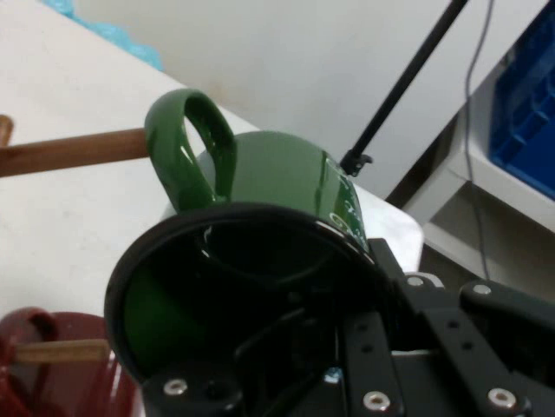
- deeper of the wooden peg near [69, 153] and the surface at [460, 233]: the surface at [460, 233]
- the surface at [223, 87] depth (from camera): 109.4cm
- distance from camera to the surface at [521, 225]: 132.3cm
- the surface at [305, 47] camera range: 98.7cm
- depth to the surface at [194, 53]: 105.7cm
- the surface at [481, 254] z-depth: 118.3cm
